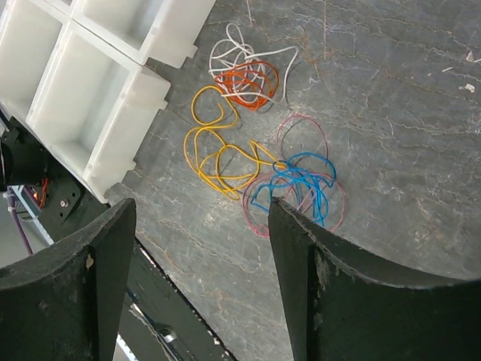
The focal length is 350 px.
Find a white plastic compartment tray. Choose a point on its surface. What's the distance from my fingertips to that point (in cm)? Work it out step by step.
Where the fingertips would meet: pixel (200, 207), depth ≈ 14.9 cm
White plastic compartment tray: pixel (97, 102), depth ≈ 47.7 cm
Forward = object depth − fingertip depth = 47.7 − 14.9 = 32.8 cm
Right of the fingertips ≈ -14.7 cm
Down from the fingertips ≈ -10.4 cm
Total distance = √(forward² + right² + down²) = √(32.8² + (-14.7)² + (-10.4)²) = 37.4 cm
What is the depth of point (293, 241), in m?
0.108
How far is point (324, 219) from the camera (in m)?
0.341
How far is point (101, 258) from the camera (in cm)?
9.8
